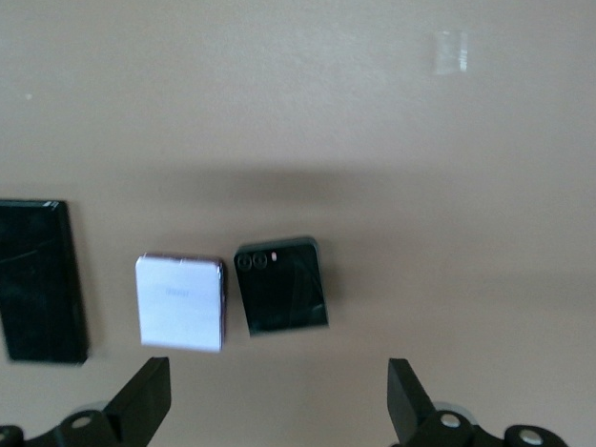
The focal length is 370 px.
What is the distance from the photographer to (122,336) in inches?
14.02

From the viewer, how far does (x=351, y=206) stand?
0.312 meters

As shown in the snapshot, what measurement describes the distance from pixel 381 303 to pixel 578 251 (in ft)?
0.573

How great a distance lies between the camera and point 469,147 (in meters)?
0.294

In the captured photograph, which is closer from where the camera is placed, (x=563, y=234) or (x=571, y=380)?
(x=563, y=234)

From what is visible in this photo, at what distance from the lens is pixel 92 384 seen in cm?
37.2

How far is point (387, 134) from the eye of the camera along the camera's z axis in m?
0.294

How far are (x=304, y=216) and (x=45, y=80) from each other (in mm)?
233

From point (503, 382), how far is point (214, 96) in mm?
373

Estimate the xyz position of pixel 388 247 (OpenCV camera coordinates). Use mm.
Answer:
(79, 21, 320)

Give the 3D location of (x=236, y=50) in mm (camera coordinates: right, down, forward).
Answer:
(-46, -131, 282)

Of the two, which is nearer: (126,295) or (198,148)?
(198,148)

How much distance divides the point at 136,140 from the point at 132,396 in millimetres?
235

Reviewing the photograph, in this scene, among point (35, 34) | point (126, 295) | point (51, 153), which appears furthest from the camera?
point (126, 295)

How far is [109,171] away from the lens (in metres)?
0.312

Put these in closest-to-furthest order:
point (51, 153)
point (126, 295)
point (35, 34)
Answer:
point (35, 34)
point (51, 153)
point (126, 295)

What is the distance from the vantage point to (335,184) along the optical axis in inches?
12.09

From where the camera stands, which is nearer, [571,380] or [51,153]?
[51,153]

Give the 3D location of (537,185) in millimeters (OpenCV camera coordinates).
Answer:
(197, -31, 300)

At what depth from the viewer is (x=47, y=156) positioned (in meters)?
0.310

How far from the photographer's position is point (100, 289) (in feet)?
1.127

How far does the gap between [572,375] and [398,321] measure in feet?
0.592

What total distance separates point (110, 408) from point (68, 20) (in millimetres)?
291
